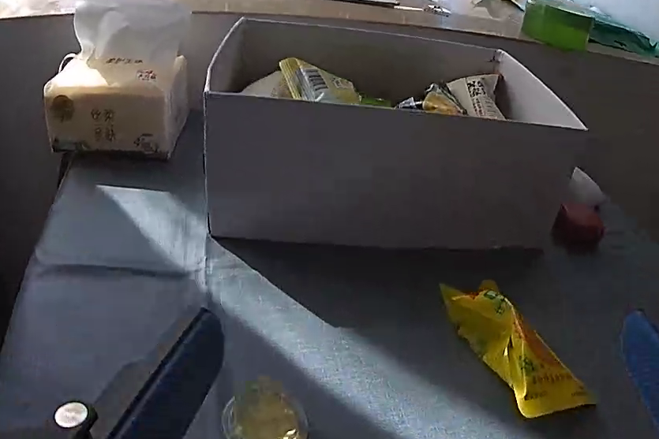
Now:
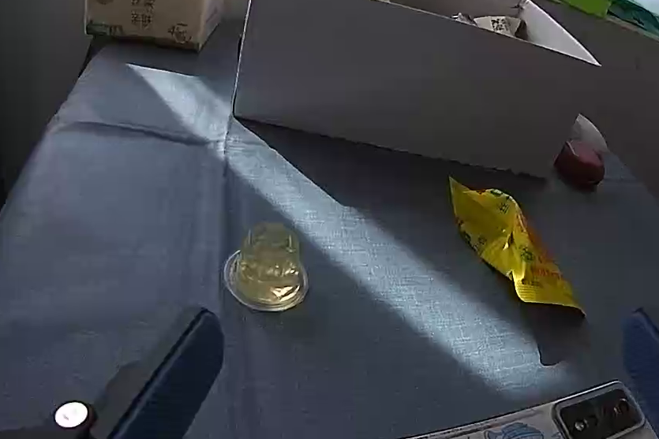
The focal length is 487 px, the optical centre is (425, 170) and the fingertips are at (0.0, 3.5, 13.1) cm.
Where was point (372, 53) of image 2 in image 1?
[341, 159]
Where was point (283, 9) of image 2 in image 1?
[240, 126]
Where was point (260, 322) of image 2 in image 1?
out of view
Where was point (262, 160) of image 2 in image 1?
[245, 286]
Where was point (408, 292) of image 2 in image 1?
[410, 416]
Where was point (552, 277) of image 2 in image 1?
[556, 381]
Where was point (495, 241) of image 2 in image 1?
[495, 344]
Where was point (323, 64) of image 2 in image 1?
[292, 176]
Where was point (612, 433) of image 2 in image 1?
out of view
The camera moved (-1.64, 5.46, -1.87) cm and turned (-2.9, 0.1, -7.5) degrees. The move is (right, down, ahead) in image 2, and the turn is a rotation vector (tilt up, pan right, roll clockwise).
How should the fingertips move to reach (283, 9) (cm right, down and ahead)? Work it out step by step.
Match in image 1: (240, 126)
Lens distortion: too large to triangulate
Depth ~ 32.3 cm
Right of the camera ~ -10.1 cm
Down from the camera ~ -11.5 cm
From the fingertips = (right, down, depth) - fingertips = (-10.1, -11.5, 32.3) - (0.0, 3.5, 13.1) = (-10.1, -15.0, 19.2) cm
Between the fingers? no
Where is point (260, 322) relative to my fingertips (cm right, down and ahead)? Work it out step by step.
Match in image 1: out of view, so can't triangulate
Depth ~ 22.7 cm
Right of the camera ~ -8.3 cm
Down from the camera ~ 7.7 cm
From the fingertips = (right, down, depth) - fingertips = (-8.3, 7.7, 22.7) - (0.0, 3.5, 13.1) = (-8.3, 4.2, 9.6) cm
Between the fingers? no
